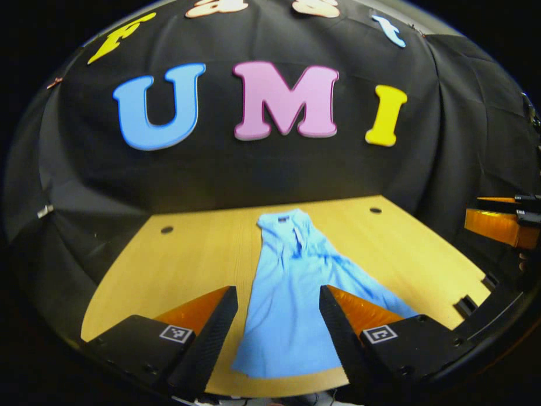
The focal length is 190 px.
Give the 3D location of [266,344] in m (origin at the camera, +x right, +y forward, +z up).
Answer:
(-0.011, 0.245, -0.291)

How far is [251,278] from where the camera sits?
1.415 ft

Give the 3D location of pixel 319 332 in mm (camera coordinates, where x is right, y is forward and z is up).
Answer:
(88, 261, -273)

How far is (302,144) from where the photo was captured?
61.6cm

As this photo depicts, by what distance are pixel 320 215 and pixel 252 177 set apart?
0.307m

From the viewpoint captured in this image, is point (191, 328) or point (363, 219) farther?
point (363, 219)

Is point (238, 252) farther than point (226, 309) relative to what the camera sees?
Yes

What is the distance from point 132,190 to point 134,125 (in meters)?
0.302

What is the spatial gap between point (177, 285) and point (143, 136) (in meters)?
0.540

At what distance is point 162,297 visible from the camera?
353 millimetres

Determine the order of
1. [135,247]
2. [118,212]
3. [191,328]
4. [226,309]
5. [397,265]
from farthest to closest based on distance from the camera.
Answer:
[118,212] → [135,247] → [397,265] → [226,309] → [191,328]

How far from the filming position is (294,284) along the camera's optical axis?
394 millimetres

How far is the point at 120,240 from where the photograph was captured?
66.3 centimetres

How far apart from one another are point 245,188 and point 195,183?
0.625ft

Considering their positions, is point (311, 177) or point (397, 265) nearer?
point (397, 265)

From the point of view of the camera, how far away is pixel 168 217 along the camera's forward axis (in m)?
0.772

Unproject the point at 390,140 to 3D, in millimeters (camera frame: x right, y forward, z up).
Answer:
(473, 591, 283)

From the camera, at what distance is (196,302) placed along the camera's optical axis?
109mm

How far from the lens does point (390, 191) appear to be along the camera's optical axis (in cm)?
78.1

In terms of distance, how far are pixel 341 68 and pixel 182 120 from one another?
581 mm

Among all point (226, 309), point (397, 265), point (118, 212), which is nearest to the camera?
point (226, 309)

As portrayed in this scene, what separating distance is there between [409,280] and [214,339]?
491mm

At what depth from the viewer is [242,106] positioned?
1.690 feet
